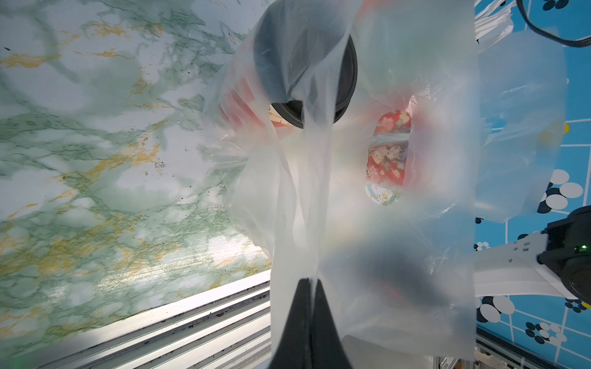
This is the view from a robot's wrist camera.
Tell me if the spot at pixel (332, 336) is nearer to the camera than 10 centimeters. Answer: Yes.
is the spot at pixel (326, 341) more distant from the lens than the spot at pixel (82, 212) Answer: No.
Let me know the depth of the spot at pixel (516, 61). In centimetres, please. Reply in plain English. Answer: Looks like 24.7 centimeters.
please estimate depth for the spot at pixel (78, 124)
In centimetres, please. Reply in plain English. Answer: 20.1 centimeters.
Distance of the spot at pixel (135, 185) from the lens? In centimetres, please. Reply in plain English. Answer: That's 22.9 centimeters.
